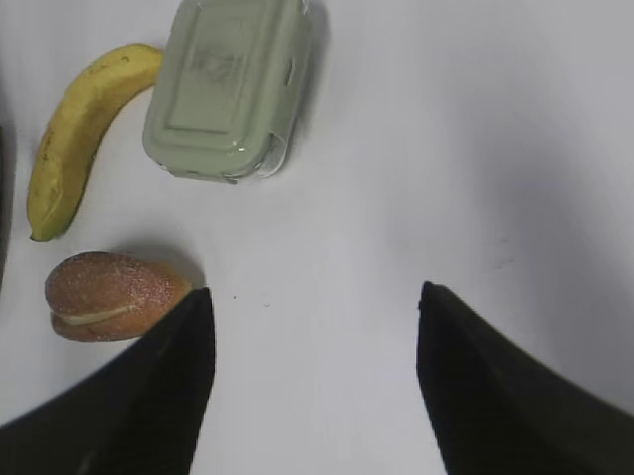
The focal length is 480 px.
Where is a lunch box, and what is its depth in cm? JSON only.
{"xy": [229, 83], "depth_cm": 31.6}
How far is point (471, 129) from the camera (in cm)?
31.0
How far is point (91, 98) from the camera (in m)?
0.408
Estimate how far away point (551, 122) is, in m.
0.292
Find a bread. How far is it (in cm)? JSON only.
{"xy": [110, 295], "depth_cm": 32.0}
